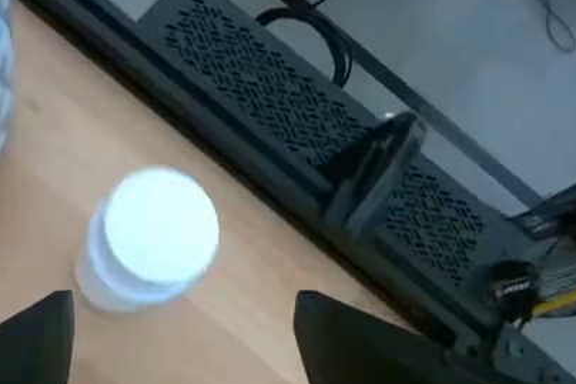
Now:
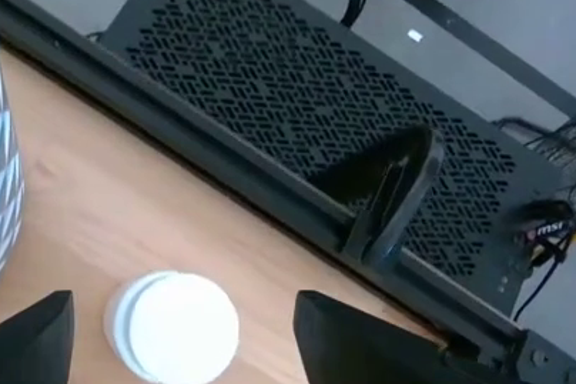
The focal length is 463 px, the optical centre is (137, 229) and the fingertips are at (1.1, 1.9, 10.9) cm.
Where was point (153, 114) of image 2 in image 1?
[158, 71]
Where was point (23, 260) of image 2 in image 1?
[1, 190]
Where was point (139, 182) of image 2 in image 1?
[129, 133]
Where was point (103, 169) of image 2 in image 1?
[95, 115]
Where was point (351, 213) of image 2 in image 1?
[333, 185]
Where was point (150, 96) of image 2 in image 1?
[161, 57]
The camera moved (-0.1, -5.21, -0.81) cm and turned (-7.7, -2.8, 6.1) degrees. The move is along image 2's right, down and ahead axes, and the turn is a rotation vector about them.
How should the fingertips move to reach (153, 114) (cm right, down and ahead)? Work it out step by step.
Match in image 1: (158, 71)
Lens distortion: small
With the camera's turn undone = (158, 71) rotated by (7.7, 2.8, -6.1) degrees = (161, -5)
Shift in y = -5 - 114 = -119 px
Pixels from centre = -5 - 229 = -234 px
Depth = (focal length * move down - pixels from centre * move ahead) / shift = (463 * (-5.21) - (-234) * (-0.81)) / (-119) = (-2412.23 - 189.54) / (-119) = -2601.77 / (-119) = 21.9 cm
Right of the camera = (x - centre x) * depth / focal length = (153 - 137) * 21.9 / 463 = 0.8 cm
Down from the camera = (y - centre y) * depth / focal length = (114 - 229) * 21.9 / 463 = -5.4 cm
From the fingertips = (right, down, depth) - fingertips = (0.8, -5.4, 21.9) - (1.1, 1.9, 10.9) = (-0.3, -7.3, 11.0) cm
Between the fingers? no
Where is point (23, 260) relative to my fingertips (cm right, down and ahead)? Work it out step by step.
Match in image 1: (1, 190)
Lens distortion: small
With the camera's turn undone = (1, 190) rotated by (7.7, 2.8, -6.1) degrees = (16, 141)
Shift in y = 141 - 260 = -119 px
Pixels from centre = 141 - 229 = -88 px
Depth = (focal length * move down - pixels from centre * move ahead) / shift = (463 * (-5.21) - (-88) * (-0.81)) / (-119) = (-2412.23 - 71.28) / (-119) = -2483.51 / (-119) = 20.9 cm
Right of the camera = (x - centre x) * depth / focal length = (23 - 137) * 20.9 / 463 = -5.1 cm
Down from the camera = (y - centre y) * depth / focal length = (260 - 229) * 20.9 / 463 = 1.4 cm
From the fingertips = (right, down, depth) - fingertips = (-5.1, 1.4, 20.9) - (1.1, 1.9, 10.9) = (-6.2, -0.5, 10.0) cm
Between the fingers? no
